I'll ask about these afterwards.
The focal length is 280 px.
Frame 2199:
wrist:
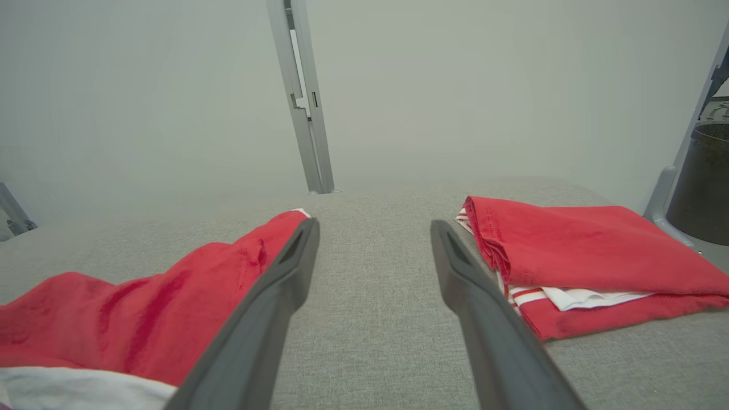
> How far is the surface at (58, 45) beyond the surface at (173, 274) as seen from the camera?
40.3 centimetres
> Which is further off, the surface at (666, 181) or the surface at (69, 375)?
The surface at (666, 181)
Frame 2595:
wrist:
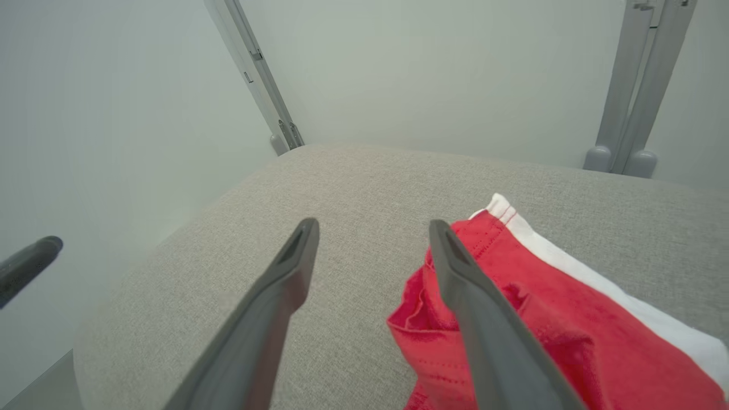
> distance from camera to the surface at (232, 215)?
43.4 centimetres
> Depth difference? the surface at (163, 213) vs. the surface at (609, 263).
58.9 centimetres
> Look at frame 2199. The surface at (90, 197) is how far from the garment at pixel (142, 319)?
94.5 centimetres
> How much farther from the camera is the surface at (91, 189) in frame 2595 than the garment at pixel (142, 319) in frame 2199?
45.2 centimetres
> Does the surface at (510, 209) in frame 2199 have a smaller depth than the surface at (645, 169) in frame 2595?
Yes
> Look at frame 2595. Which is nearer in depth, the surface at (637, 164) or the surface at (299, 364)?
The surface at (299, 364)
